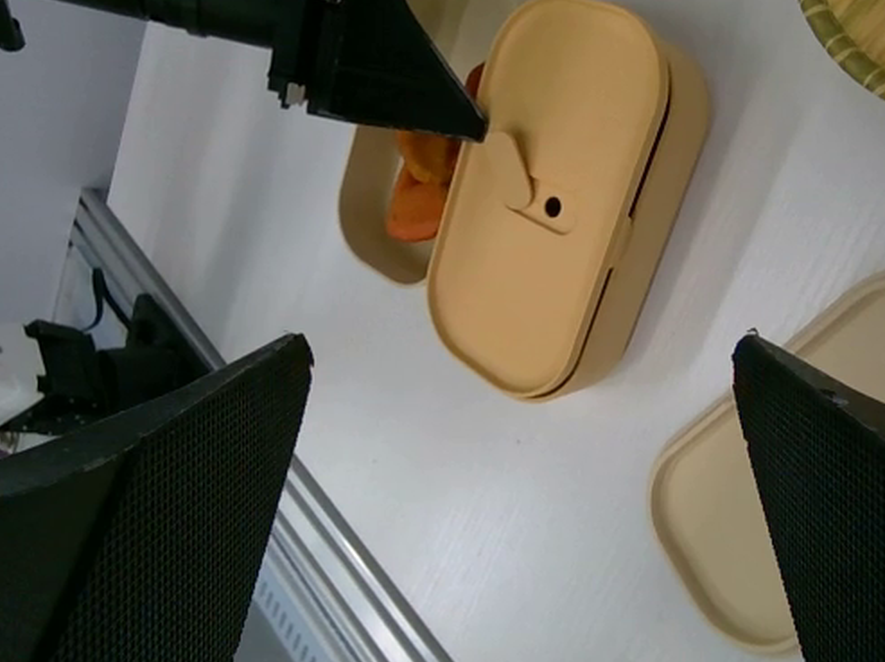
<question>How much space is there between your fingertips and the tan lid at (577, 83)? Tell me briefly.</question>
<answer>Around 0.197 m, I'd say.</answer>
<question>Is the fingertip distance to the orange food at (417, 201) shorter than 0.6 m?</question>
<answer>yes</answer>
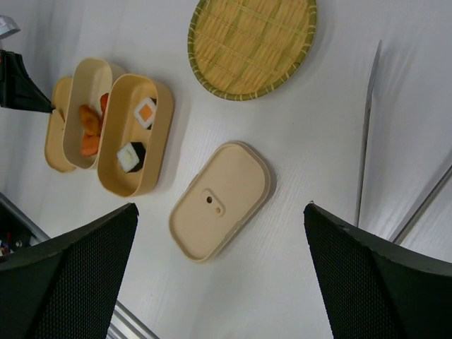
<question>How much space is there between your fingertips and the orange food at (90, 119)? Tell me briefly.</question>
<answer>Around 0.428 m, I'd say.</answer>
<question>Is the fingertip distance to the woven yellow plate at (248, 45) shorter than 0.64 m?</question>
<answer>yes</answer>
